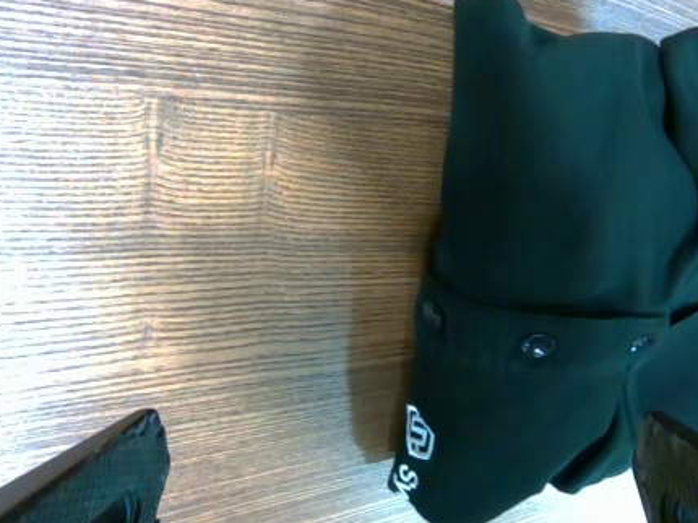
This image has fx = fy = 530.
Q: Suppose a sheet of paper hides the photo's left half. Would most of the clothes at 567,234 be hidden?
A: no
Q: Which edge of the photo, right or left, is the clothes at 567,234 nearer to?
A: right
